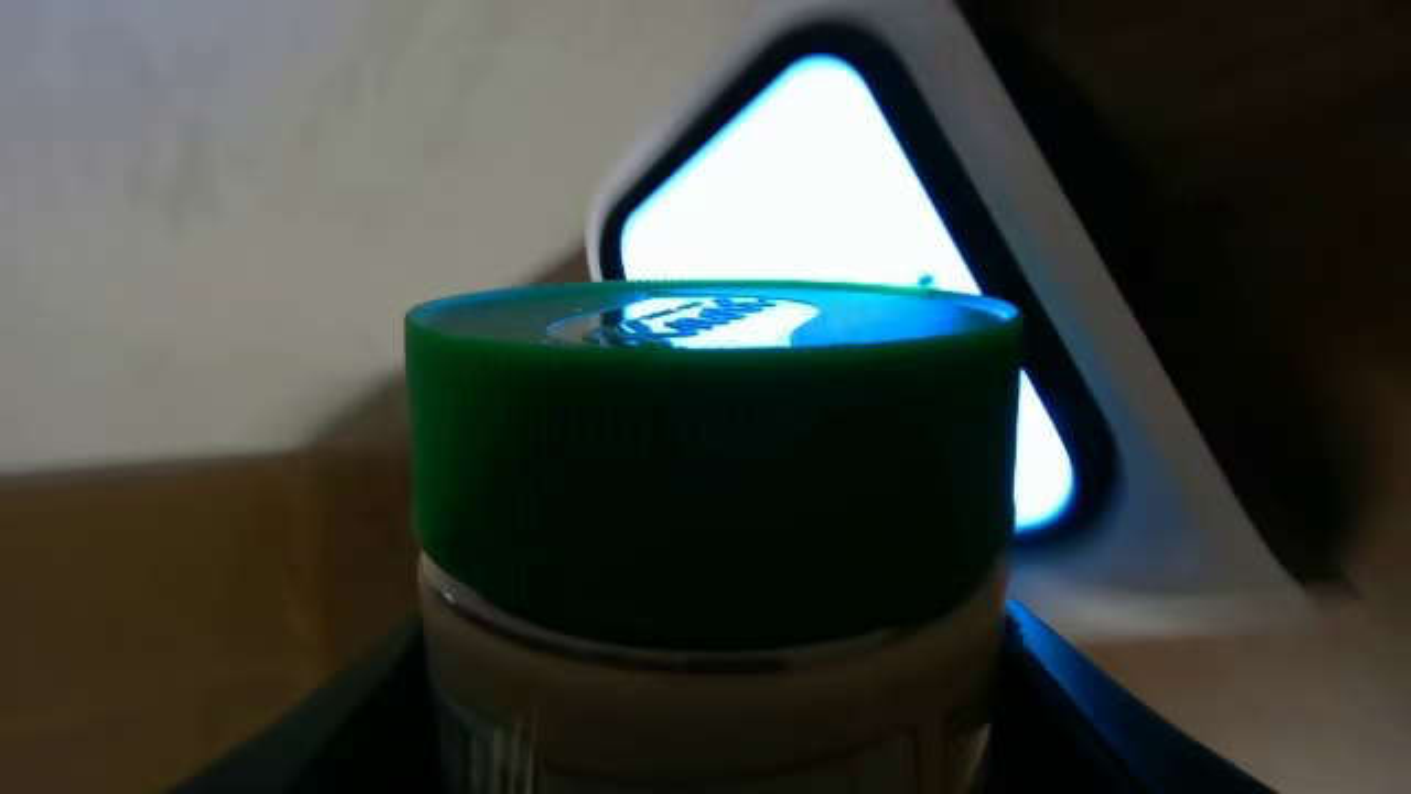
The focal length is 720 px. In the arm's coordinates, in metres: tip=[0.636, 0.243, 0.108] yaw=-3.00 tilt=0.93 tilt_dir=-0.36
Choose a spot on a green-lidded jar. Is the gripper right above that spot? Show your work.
Green-lidded jar: at (713, 451)
Spot straight below the gripper: (1057, 537)
Offset right in the picture ≈ 0.028 m, after correcting for the viewing angle (in raw pixels, the point is left of the landing spot)
Offset up in the picture ≈ 0.031 m
Picture right, in the arm's axes = (cos(yaw), sin(yaw)) = (cos(-3.00), sin(-3.00)) = (-0.990, -0.141)
Picture up, in the arm's axes = (-sin(yaw), cos(yaw)) = (0.141, -0.990)
Move = offset right × picture right + offset up × picture up = 0.028 × (-0.990, -0.141) + 0.031 × (0.141, -0.990) = (-0.023, -0.035) m
New position = tip + move = (0.636, 0.243) + (-0.023, -0.035) = (0.613, 0.208) m
Distance to move = √((-0.023)² + (-0.035)²) = 0.042 m
Lined up (within 0.02 m)? 0.042 ≥ 0.02, so no
